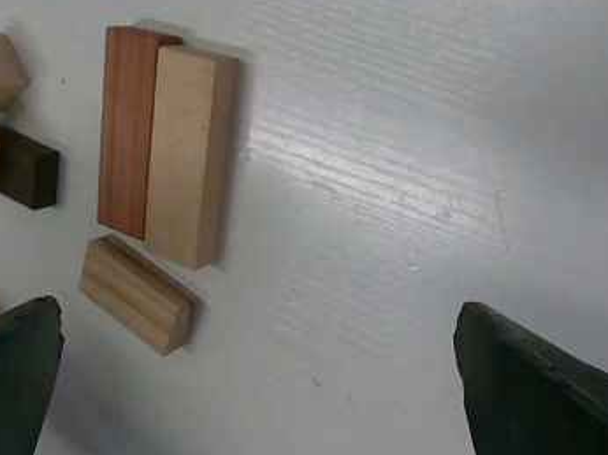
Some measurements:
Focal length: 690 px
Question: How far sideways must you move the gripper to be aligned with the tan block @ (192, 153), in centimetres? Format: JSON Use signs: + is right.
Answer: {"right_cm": -3.1}

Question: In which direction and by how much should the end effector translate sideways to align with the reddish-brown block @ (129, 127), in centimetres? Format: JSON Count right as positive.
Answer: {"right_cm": -6.1}

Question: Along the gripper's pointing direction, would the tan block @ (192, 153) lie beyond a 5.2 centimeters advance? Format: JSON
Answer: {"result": true}

